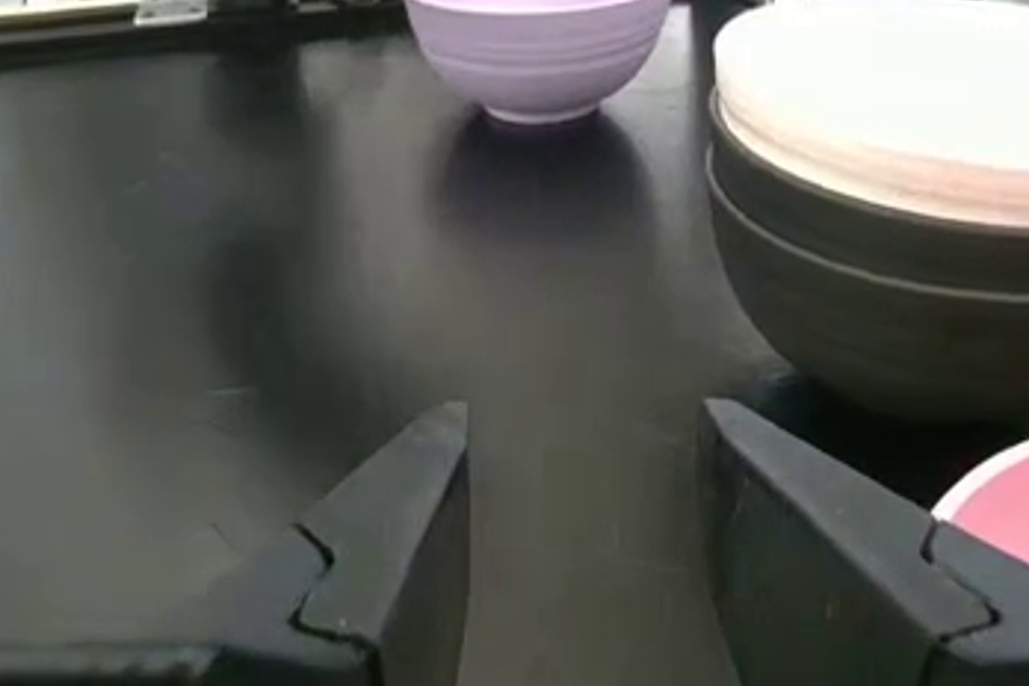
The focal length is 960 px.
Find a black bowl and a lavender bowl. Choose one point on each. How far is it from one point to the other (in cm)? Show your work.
Black bowl: at (947, 353), depth: about 25.3 cm
Lavender bowl: at (539, 69), depth: about 48.8 cm
Difference in the image plane: about 16.1 cm
Depth difference = 48.8 - 25.3 = 23.5 cm
Total distance = sqrt(difference in the image plane^2 + depth difference^2) = sqrt(16.1^2 + 23.5^2) = 28.5 cm
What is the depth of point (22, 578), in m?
0.269
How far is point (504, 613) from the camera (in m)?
0.254
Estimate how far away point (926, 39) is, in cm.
31.7
